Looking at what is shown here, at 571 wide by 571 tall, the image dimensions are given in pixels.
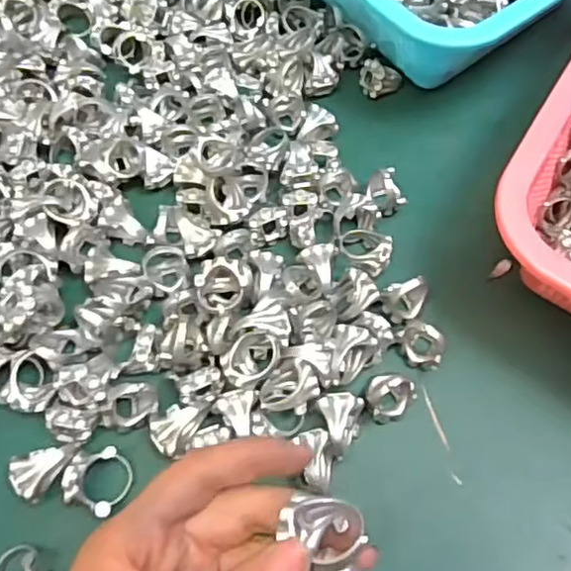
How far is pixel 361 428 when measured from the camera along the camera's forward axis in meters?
0.287

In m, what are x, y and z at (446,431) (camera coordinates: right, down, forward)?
(0.073, 0.063, 0.286)

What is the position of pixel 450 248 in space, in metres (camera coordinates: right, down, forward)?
(0.089, -0.021, 0.327)

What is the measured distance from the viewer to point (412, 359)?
0.968 feet

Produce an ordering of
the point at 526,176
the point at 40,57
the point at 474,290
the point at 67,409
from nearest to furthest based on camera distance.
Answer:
the point at 526,176 < the point at 67,409 < the point at 474,290 < the point at 40,57

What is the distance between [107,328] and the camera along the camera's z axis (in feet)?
0.966

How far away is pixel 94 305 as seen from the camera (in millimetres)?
298

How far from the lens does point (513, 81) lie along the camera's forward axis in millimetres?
357

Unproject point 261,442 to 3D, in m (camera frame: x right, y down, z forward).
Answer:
(-0.006, 0.049, 0.217)

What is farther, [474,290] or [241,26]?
[241,26]

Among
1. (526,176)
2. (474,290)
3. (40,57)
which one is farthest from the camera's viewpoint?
(40,57)

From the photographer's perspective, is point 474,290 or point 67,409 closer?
point 67,409

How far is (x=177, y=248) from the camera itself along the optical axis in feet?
1.005

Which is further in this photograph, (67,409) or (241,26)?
(241,26)

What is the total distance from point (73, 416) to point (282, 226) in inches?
4.91

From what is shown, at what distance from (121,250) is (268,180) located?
0.269ft

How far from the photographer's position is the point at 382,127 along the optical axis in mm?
355

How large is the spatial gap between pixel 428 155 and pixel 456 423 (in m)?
0.148

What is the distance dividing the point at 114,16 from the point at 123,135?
0.308ft

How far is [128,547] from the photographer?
206 millimetres

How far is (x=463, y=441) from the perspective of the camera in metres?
0.284

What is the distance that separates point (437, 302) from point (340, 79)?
0.487 feet

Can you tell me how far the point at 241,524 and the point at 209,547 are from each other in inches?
0.50
